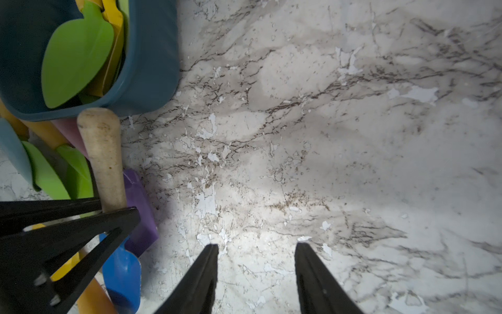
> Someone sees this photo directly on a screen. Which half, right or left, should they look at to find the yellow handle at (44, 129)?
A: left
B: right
A
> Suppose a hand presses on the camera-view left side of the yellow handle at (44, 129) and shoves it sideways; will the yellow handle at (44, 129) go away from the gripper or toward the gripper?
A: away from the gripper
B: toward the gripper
B
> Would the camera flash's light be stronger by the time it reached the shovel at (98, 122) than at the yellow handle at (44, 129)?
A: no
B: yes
B
